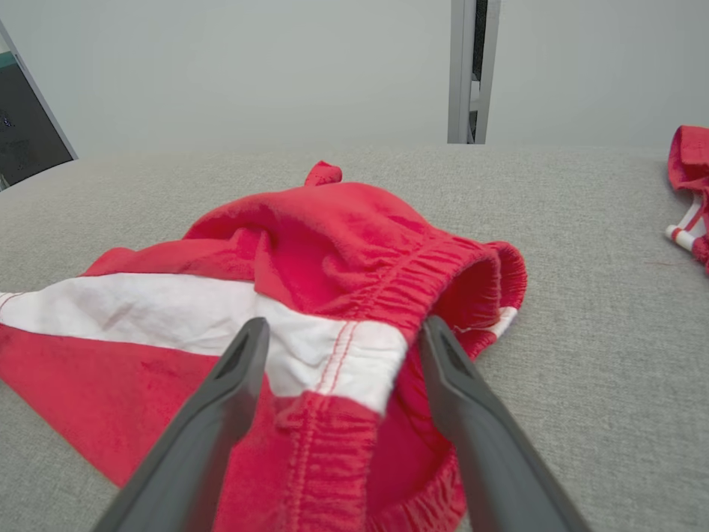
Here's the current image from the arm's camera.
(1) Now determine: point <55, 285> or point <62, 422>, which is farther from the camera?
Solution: Point <55, 285>.
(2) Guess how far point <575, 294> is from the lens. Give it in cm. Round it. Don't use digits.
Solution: Twenty centimetres.
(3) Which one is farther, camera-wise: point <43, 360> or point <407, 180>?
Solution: Point <407, 180>.
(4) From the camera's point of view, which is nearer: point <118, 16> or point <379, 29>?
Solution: Point <379, 29>.
